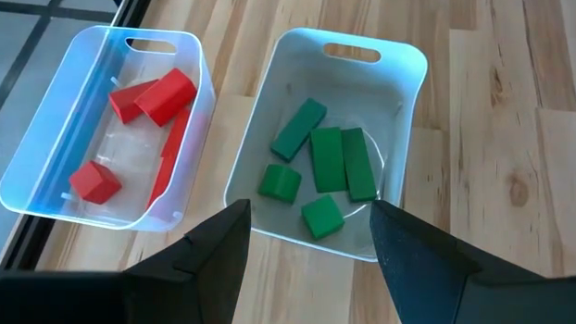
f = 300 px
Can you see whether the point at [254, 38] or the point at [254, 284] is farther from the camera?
The point at [254, 38] is the farther one.
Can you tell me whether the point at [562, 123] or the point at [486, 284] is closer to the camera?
Pretty sure it's the point at [486, 284].
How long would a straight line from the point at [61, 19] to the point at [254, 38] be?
~182.1 centimetres
